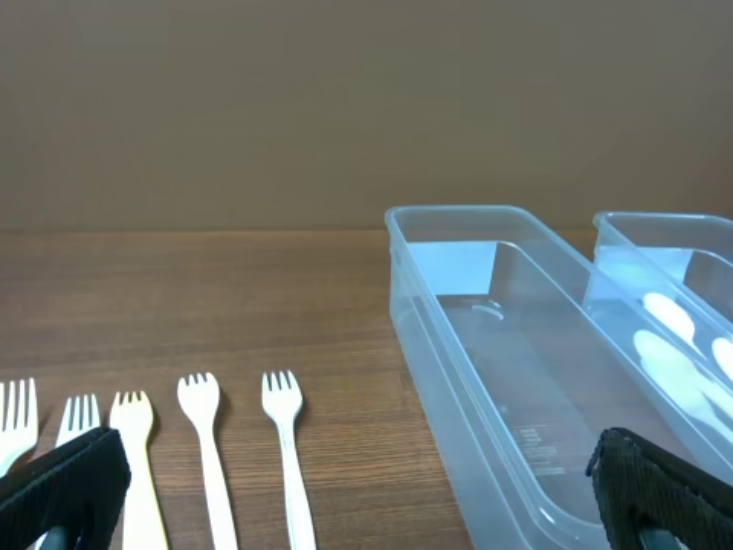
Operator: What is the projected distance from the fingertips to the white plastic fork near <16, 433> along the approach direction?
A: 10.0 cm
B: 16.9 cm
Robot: B
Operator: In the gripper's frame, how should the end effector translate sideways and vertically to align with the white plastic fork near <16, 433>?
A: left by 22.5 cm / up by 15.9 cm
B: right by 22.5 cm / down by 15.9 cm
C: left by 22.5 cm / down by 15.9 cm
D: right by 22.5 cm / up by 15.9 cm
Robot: C
